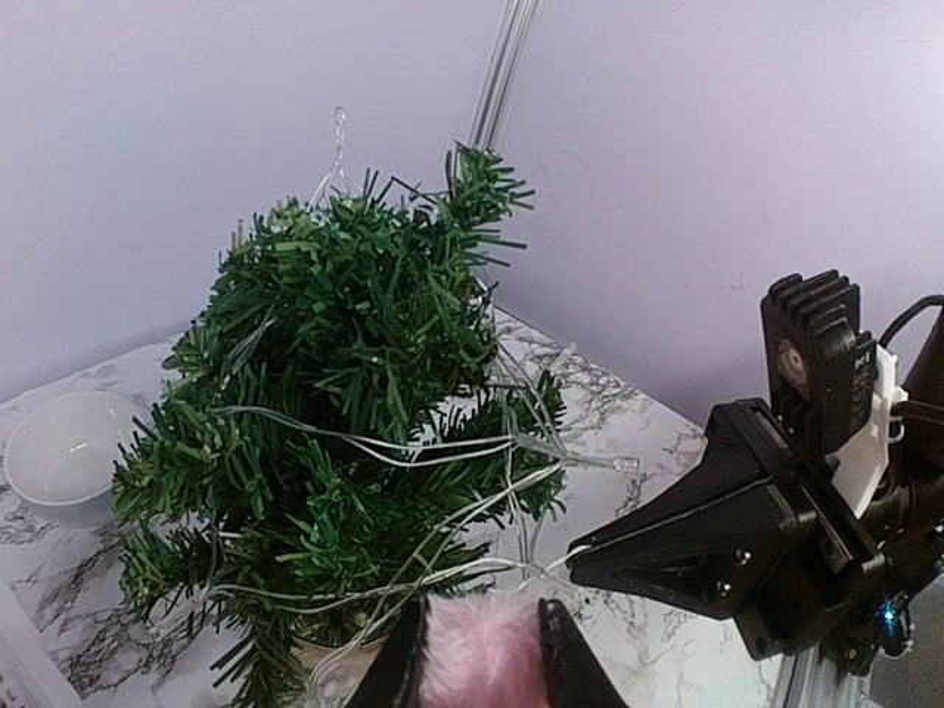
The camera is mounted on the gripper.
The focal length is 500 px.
<question>Suppose a robot drags the small white bowl at [61, 456] a little to the left. Relative to the image, is that toward the centre or away from the centre?</question>
<answer>Away from the centre.</answer>
<question>Which side, left or right, should the arm veer to deliberately nudge the small white bowl at [61, 456]?</question>
<answer>Left.</answer>
